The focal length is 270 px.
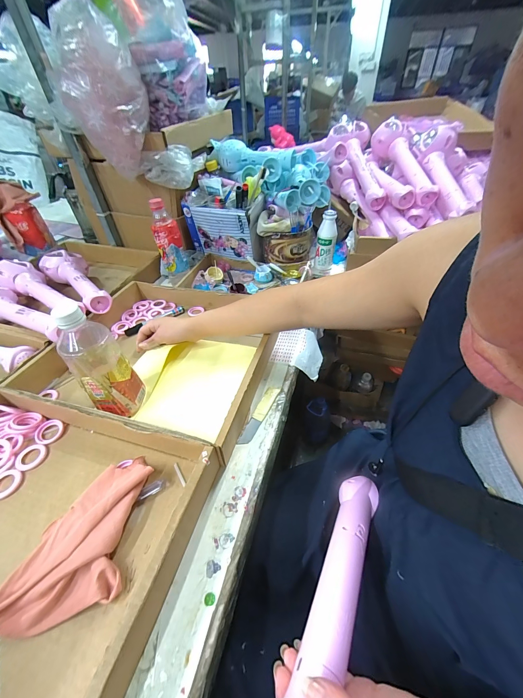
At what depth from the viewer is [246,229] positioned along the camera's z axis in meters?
0.67

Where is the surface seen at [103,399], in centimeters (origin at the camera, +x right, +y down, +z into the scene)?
(-22.8, 7.3, 39.4)

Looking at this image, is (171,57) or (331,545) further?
(171,57)

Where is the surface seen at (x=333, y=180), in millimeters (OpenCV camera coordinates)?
(214, -503, 814)

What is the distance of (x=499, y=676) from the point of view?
18.1 cm

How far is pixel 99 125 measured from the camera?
51.9cm

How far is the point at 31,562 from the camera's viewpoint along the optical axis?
286 mm

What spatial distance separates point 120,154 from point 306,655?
2.656 ft

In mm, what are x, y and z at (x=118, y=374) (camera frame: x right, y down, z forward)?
(-200, 36, 383)

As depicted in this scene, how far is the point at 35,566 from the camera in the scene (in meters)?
0.28

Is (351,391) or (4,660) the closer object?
(4,660)

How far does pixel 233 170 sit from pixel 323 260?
0.34m

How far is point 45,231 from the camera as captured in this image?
2.629ft

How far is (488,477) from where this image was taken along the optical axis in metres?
0.20

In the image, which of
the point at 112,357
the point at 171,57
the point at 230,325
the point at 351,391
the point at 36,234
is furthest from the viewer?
the point at 351,391

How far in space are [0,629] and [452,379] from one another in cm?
46.6

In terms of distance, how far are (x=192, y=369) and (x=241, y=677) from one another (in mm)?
404

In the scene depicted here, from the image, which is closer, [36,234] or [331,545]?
[331,545]

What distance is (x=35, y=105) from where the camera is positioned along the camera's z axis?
1.970 feet

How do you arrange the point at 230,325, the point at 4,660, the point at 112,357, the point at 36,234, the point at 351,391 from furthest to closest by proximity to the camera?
the point at 351,391 > the point at 36,234 > the point at 230,325 > the point at 112,357 > the point at 4,660

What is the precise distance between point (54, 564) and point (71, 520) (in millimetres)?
40

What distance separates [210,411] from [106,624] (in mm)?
255

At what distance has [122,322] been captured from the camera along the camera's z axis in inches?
23.76
